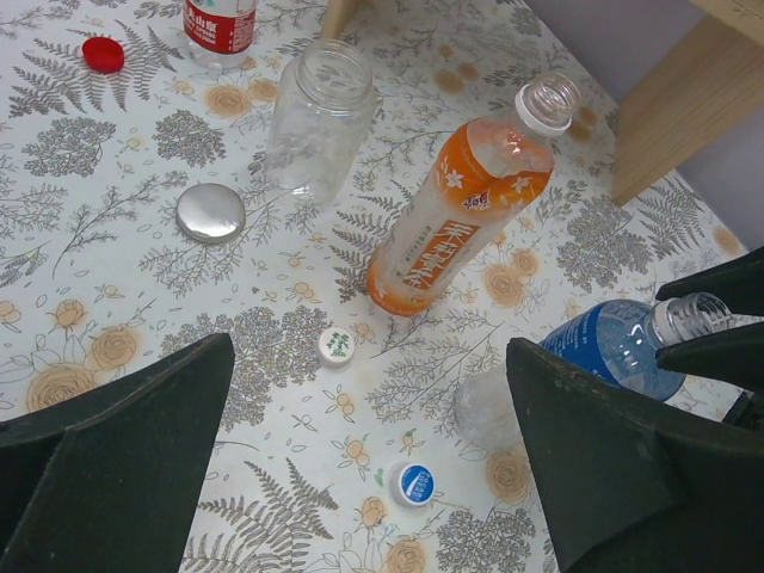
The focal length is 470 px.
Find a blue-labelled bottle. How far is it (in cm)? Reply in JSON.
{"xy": [614, 340], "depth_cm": 24.0}
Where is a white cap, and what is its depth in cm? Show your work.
Pixel: (336, 345)
Endpoints: (336, 327), (336, 367)
Size in pixels = 367 − 327 = 40 px
Physical size ≈ 3.0 cm
Depth = focal length × physical size / size in pixels = 470 × 3.0 / 40 = 35.2 cm
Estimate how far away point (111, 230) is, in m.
0.352
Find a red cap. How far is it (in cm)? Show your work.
Pixel: (102, 53)
Endpoints: (103, 37), (103, 73)
Size in pixels = 73 − 37 = 36 px
Physical size ≈ 3.3 cm
Depth = focal length × physical size / size in pixels = 470 × 3.3 / 36 = 43.1 cm
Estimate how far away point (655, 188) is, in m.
0.596
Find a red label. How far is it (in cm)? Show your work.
Pixel: (223, 35)
Endpoints: (184, 23), (253, 34)
Size in pixels = √((253 − 184)² + (34 − 23)²) = 70 px
Physical size ≈ 6.0 cm
Depth = focal length × physical size / size in pixels = 470 × 6.0 / 70 = 40.3 cm
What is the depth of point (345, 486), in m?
0.330
